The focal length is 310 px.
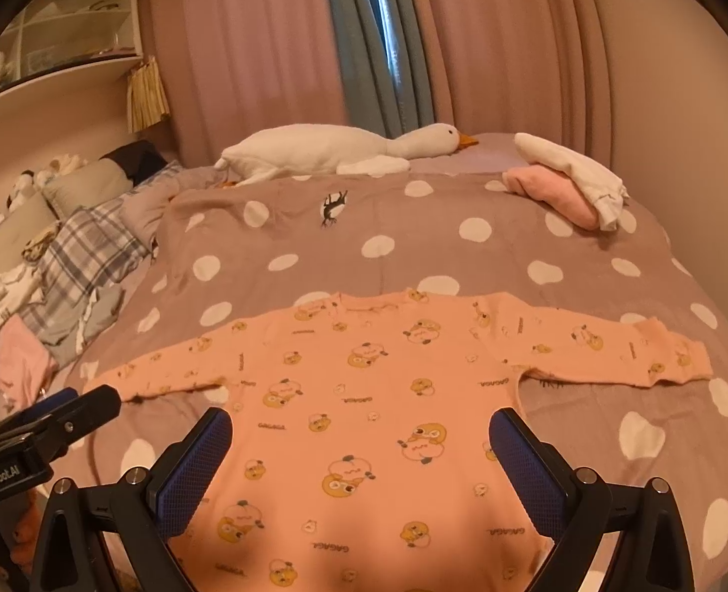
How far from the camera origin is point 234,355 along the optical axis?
0.42 metres

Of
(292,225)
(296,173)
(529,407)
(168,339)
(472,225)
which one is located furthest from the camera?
(296,173)

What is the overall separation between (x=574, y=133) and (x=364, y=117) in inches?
39.89

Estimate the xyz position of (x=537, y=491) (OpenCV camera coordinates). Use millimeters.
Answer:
(51, 56, 66)

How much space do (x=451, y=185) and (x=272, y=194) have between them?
44.2 centimetres

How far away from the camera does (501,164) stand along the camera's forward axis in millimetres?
828

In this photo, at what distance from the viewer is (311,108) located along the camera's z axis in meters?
1.28

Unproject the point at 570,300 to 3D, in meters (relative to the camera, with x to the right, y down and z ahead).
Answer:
(0.315, 0.001, 0.396)

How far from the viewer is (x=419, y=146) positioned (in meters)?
0.97

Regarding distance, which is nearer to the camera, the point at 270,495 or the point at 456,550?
the point at 456,550

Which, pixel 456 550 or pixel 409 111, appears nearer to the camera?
pixel 456 550

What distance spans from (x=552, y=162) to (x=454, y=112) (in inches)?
33.15

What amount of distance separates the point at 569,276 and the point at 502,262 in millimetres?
125

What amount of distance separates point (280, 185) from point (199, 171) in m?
0.69

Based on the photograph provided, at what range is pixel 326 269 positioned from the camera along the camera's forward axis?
58.7cm

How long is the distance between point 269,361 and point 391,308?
0.622 feet

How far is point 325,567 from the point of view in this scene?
0.18m

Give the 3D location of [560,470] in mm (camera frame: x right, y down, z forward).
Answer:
(56, 47, 63)

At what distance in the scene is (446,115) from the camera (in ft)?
3.85

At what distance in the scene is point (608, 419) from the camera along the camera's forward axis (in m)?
0.23

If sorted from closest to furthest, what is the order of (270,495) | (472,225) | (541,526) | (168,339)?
1. (541,526)
2. (270,495)
3. (168,339)
4. (472,225)

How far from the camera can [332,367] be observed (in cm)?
37.5

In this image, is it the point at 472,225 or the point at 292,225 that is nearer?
the point at 472,225
